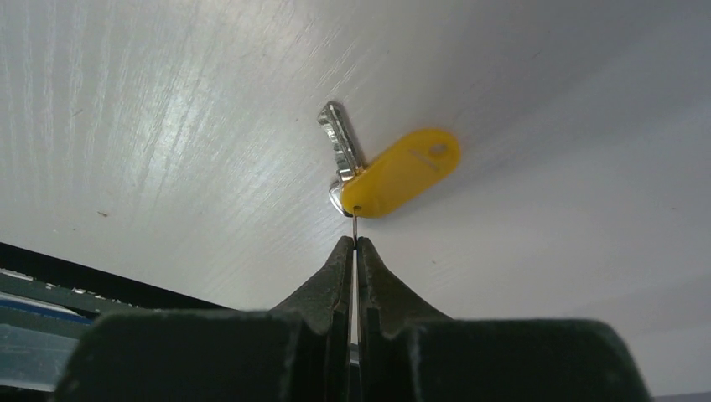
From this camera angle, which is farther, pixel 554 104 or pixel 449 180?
pixel 449 180

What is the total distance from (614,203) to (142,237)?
0.208 metres

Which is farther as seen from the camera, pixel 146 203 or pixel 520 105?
pixel 146 203

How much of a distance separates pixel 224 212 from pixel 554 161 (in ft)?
0.422

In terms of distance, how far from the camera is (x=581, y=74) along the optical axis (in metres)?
0.093

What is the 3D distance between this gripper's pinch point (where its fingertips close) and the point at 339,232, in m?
0.014

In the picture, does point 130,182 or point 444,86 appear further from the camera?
point 130,182

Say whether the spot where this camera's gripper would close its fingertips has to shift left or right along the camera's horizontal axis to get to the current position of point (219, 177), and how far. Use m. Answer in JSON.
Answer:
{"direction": "left", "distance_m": 0.051}

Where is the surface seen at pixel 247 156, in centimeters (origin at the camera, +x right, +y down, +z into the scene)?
(-3.9, -1.6, 12.6)

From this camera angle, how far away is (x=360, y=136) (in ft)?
0.378

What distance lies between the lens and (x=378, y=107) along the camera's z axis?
0.347 ft

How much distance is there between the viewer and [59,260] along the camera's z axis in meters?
0.206

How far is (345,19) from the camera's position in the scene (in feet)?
0.281

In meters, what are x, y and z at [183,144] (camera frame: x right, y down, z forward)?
(-0.060, -0.019, 0.123)

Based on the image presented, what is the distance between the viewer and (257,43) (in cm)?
9.2

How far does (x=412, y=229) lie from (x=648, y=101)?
0.090 metres

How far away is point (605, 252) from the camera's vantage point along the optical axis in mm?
161

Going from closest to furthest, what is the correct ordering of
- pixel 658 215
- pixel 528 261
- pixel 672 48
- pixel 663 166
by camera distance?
pixel 672 48
pixel 663 166
pixel 658 215
pixel 528 261

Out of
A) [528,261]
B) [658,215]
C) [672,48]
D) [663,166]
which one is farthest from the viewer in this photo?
[528,261]

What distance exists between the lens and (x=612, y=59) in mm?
89

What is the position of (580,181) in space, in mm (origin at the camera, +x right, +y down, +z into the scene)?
(78, -7, 125)

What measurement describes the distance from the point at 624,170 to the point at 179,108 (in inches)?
5.73

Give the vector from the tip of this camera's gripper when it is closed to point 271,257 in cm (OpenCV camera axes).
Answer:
(-4.3, 1.2, 3.5)

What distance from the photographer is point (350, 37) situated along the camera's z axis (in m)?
0.089

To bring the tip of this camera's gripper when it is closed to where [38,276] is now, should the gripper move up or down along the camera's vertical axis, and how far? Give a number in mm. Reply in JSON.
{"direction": "down", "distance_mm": 30}

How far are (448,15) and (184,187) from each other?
11.3 cm

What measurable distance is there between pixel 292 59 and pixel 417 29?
0.033 meters
